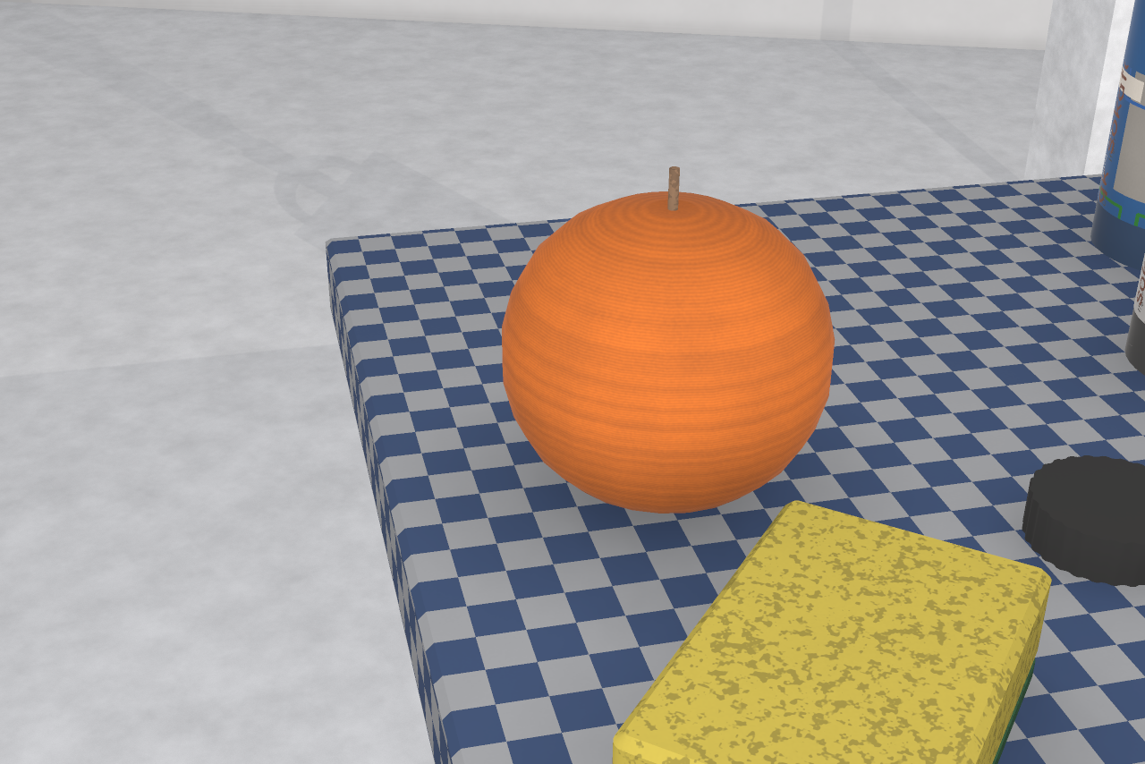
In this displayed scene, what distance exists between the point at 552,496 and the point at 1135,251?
0.248 m

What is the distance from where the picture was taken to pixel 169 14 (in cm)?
355.4

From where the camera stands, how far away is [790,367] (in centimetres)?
34.1

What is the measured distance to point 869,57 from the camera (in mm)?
3292

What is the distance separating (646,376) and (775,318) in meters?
0.033

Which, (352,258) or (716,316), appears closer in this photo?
(716,316)

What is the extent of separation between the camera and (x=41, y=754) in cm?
133.4

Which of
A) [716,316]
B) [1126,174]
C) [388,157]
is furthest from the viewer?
[388,157]

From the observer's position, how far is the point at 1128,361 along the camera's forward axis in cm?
45.2

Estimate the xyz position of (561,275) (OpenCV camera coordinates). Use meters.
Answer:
(-0.003, -0.025, 0.346)

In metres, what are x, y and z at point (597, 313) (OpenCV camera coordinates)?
(0.006, -0.015, 0.336)

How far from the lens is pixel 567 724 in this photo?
0.307 m

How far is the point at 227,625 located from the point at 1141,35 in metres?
1.198

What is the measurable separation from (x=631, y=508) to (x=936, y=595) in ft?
0.284

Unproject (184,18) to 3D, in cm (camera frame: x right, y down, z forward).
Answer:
(-92.0, -86.3, 352.6)

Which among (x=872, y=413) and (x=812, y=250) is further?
(x=812, y=250)

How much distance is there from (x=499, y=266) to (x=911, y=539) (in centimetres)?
22.8

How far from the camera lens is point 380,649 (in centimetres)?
146.8

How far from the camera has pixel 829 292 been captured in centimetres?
49.4

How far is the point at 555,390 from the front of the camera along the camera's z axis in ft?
1.125

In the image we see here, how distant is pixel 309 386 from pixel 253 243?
0.495 m

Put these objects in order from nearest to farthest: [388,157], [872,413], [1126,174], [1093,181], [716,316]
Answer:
[716,316], [872,413], [1126,174], [1093,181], [388,157]

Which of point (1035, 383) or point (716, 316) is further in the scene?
point (1035, 383)
